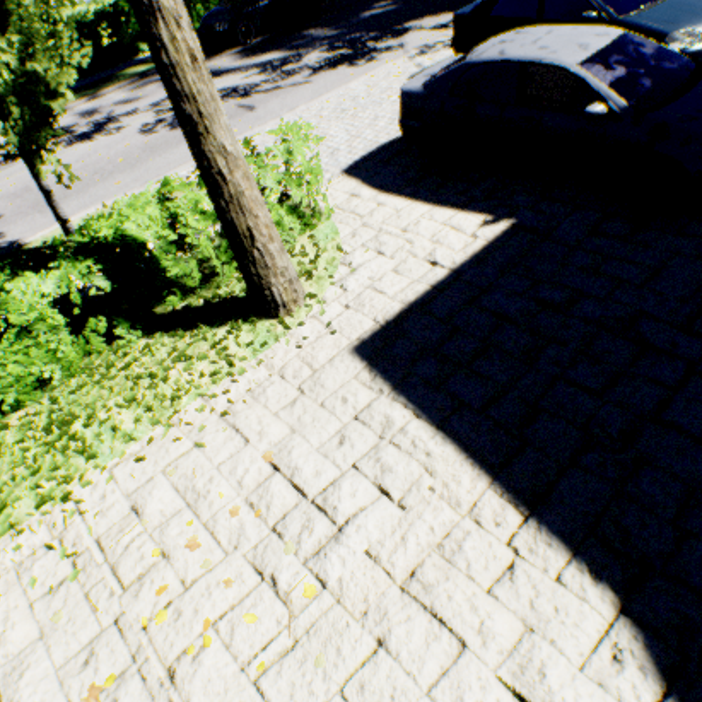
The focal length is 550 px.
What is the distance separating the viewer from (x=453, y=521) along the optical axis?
13.8ft

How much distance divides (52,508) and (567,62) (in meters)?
7.41

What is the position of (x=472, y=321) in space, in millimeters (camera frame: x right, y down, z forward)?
(1261, -318, 5803)

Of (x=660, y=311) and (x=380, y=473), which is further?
(x=660, y=311)

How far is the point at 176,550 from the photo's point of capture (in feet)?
14.6

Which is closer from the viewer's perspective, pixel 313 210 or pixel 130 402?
pixel 130 402

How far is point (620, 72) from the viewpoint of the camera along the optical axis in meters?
6.42

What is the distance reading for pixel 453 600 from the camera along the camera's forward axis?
3.81m

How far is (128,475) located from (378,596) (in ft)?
8.66

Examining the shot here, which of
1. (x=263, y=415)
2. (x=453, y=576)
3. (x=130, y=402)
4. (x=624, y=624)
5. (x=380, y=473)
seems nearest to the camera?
(x=624, y=624)

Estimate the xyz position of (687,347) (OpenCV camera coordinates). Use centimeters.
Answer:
(300, -4, 503)

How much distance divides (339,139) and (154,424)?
22.5 feet

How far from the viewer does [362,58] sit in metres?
14.0

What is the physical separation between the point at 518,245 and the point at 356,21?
1461cm

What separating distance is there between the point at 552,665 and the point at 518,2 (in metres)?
10.7

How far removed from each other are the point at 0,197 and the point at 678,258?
12.8m

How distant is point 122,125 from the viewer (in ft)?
45.6

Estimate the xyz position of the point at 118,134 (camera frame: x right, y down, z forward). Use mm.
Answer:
(-5923, -5524, 13387)

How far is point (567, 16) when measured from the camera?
930 cm

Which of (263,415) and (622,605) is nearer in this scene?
(622,605)

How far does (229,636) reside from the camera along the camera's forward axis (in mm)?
3890

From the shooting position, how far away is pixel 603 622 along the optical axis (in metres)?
3.56

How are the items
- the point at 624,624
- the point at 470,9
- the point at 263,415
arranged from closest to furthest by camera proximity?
the point at 624,624 → the point at 263,415 → the point at 470,9
